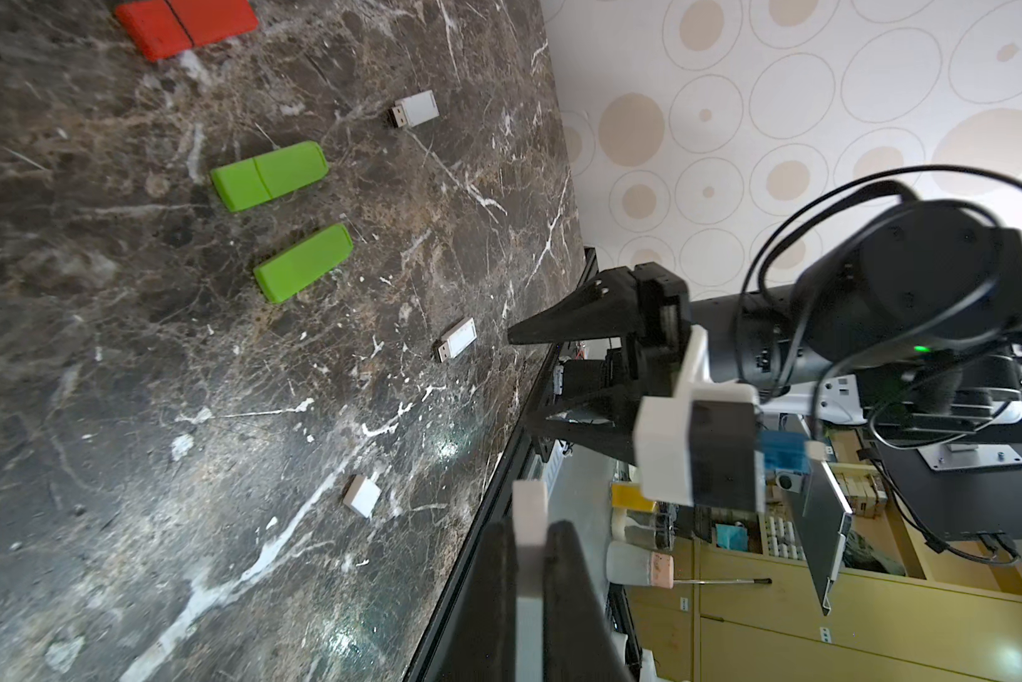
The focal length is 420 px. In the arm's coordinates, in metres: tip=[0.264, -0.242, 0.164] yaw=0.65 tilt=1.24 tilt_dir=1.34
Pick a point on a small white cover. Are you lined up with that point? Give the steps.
Small white cover: at (528, 507)
Where the gripper would land, going straight down: (149, 482)
Gap right in the picture ≈ -0.003 m
Gap up in the picture ≈ 0.009 m (measured in the arm's xy plane; from this camera angle, the point appears below the landing spot)
Picture right, in the arm's axes = (cos(yaw), sin(yaw)) = (cos(0.65), sin(0.65)) = (0.796, 0.605)
Picture up, in the arm's axes = (-sin(yaw), cos(yaw)) = (-0.605, 0.796)
Move = gap right × picture right + gap up × picture up = -0.003 × (0.796, 0.605) + 0.009 × (-0.605, 0.796) = (-0.008, 0.005) m
Goal = tip + move = (0.264, -0.242) + (-0.008, 0.005) = (0.256, -0.237) m
Distance to move = √((-0.008)² + 0.005²) = 0.009 m
Lined up (within 0.02 m)? 0.009 < 0.02, so yes
